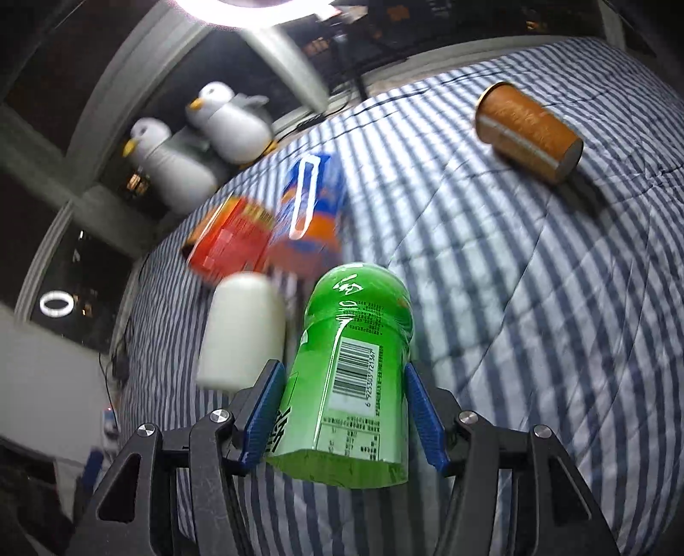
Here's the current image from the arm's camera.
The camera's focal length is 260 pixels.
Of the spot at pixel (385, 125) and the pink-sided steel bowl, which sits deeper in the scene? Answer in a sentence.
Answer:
There isn't a pink-sided steel bowl in this view.
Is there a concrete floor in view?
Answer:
nope
